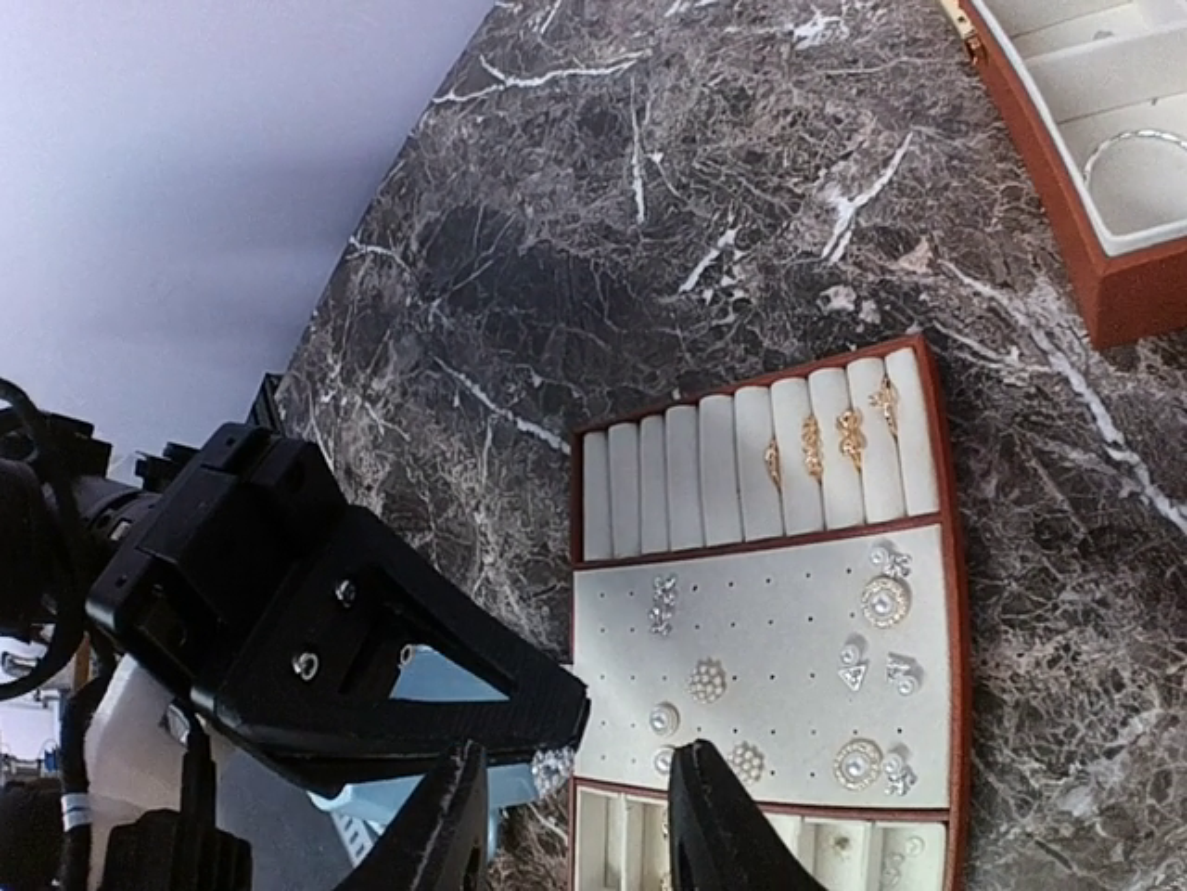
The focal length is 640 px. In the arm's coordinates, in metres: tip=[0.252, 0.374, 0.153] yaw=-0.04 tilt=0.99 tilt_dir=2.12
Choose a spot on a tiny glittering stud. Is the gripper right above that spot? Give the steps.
Tiny glittering stud: at (551, 765)
Spot straight below the gripper: (829, 700)
Offset right in the picture ≈ -0.029 m
Offset up in the picture ≈ -0.006 m
Picture right, in the arm's axes = (cos(yaw), sin(yaw)) = (cos(-0.04), sin(-0.04)) = (0.999, -0.040)
Picture up, in the arm's axes = (-sin(yaw), cos(yaw)) = (0.040, 0.999)
Move = offset right · picture right + offset up · picture up = -0.029 · (0.999, -0.040) + (-0.006) · (0.040, 0.999) = (-0.029, -0.005) m
Goal = tip + move = (0.252, 0.374) + (-0.029, -0.005) = (0.223, 0.369) m
Distance to move = √((-0.029)² + (-0.005)²) = 0.029 m
Lined up (within 0.02 m)? 0.029 ≥ 0.02, so no
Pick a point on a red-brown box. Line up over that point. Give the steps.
Red-brown box: at (1104, 286)
Spot straight below the gripper: (829, 700)
Offset right in the picture ≈ 0.106 m
Offset up in the picture ≈ 0.097 m
Picture right, in the arm's axes = (cos(yaw), sin(yaw)) = (cos(-0.04), sin(-0.04)) = (0.999, -0.040)
Picture up, in the arm's axes = (-sin(yaw), cos(yaw)) = (0.040, 0.999)
Move = offset right · picture right + offset up · picture up = 0.106 · (0.999, -0.040) + 0.097 · (0.040, 0.999) = (0.110, 0.093) m
Goal = tip + move = (0.252, 0.374) + (0.110, 0.093) = (0.362, 0.467) m
Distance to move = √(0.110² + 0.093²) = 0.144 m
Lined up to begin with (within 0.02 m)? 0.144 ≥ 0.02, so no
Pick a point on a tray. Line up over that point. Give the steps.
Tray: at (779, 641)
Spot straight below the gripper: (829, 700)
Offset right in the picture ≈ -0.016 m
Offset up in the picture ≈ 0.020 m
Picture right, in the arm's axes = (cos(yaw), sin(yaw)) = (cos(-0.04), sin(-0.04)) = (0.999, -0.040)
Picture up, in the arm's axes = (-sin(yaw), cos(yaw)) = (0.040, 0.999)
Move = offset right · picture right + offset up · picture up = -0.016 · (0.999, -0.040) + 0.020 · (0.040, 0.999) = (-0.015, 0.021) m
Goal = tip + move = (0.252, 0.374) + (-0.015, 0.021) = (0.237, 0.395) m
Distance to move = √((-0.015)² + 0.021²) = 0.026 m
Lined up to begin with (within 0.02 m)? 0.026 ≥ 0.02, so no
